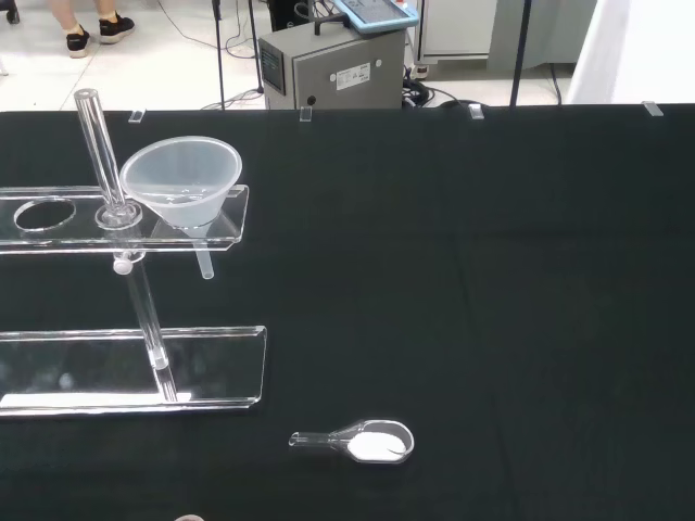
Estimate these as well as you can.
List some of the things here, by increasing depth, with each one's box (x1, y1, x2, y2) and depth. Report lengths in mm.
white plastic funnel: [121, 137, 242, 279]; 531 mm
clear scoop: [289, 420, 414, 463]; 574 mm
clear acrylic funnel stand: [0, 89, 267, 416]; 643 mm
gray metal box: [258, 23, 405, 110]; 1893 mm
black shoe: [66, 28, 90, 59]; 2825 mm
black shoe: [100, 13, 135, 45]; 2924 mm

